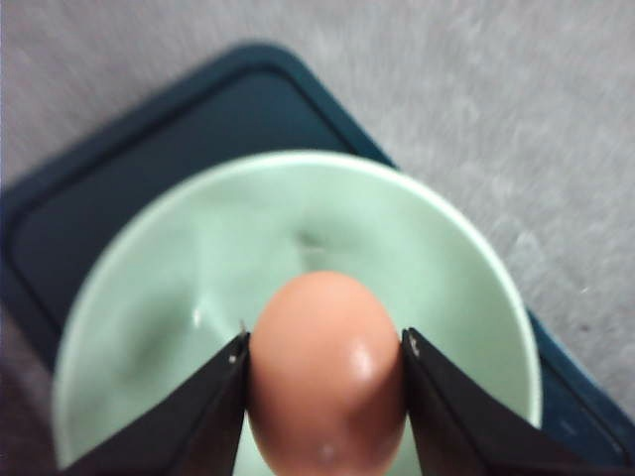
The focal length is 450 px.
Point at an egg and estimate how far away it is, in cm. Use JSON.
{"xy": [327, 406], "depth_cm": 10.0}
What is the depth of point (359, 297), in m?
0.11
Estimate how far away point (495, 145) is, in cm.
22.4
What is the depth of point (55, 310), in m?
0.18
